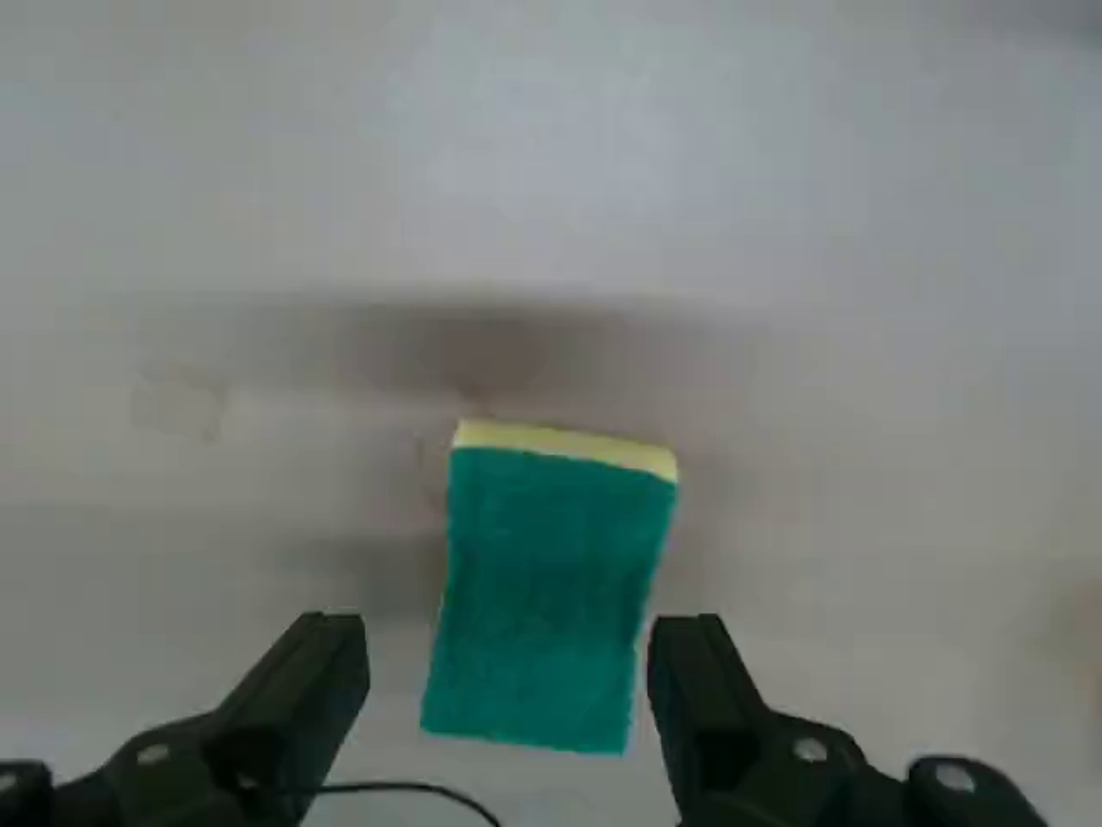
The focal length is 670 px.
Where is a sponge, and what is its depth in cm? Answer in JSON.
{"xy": [560, 516], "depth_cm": 19.1}
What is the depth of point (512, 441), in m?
0.189
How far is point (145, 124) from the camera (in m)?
0.189
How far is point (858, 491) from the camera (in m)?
0.225
